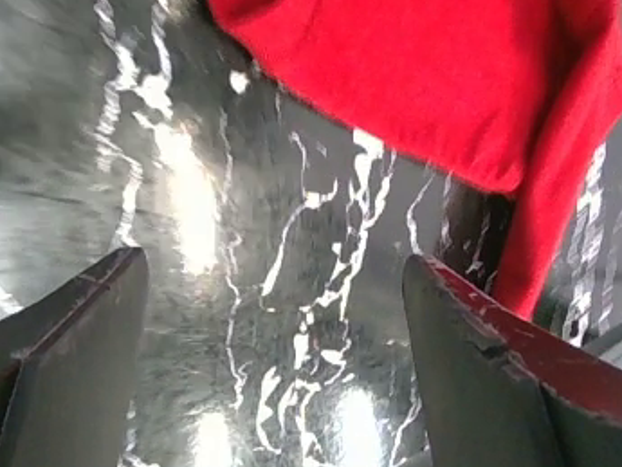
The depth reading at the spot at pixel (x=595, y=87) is 13.0 inches.
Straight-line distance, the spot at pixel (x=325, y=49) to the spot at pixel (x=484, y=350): 6.5 inches.
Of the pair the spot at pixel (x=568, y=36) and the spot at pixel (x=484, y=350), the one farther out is the spot at pixel (x=568, y=36).
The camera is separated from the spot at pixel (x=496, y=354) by 3.8 inches.
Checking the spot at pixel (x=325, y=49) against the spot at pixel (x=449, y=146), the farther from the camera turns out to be the spot at pixel (x=449, y=146).
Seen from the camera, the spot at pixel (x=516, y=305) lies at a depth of 13.6 inches.
